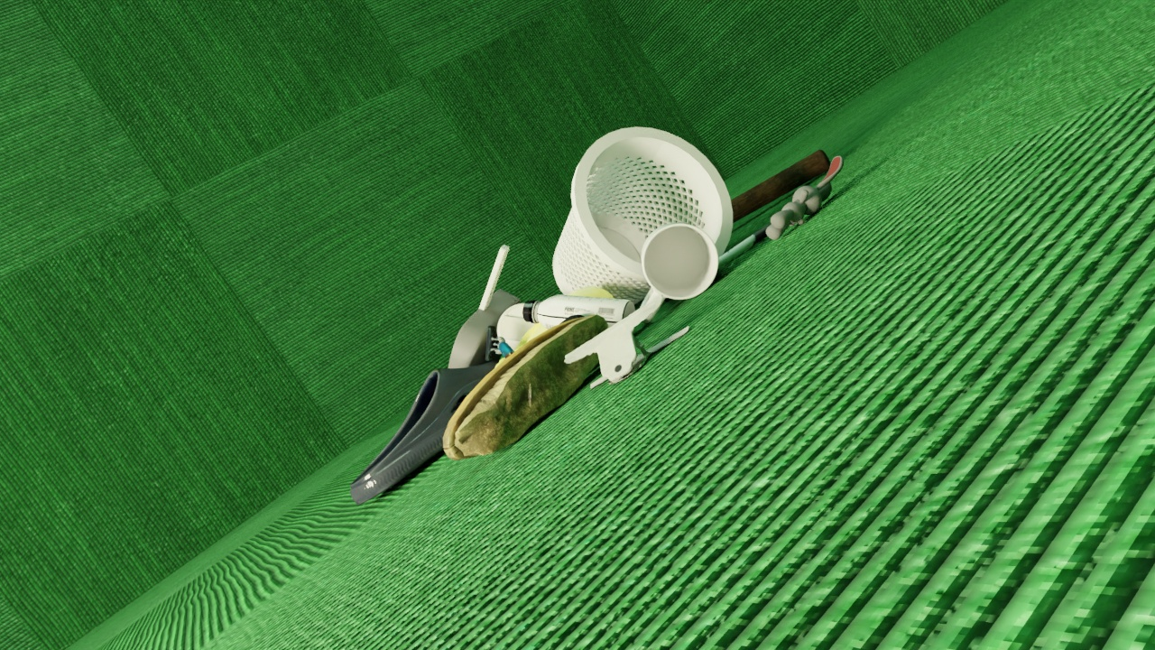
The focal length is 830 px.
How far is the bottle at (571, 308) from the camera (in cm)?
85.0
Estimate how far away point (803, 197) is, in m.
0.80
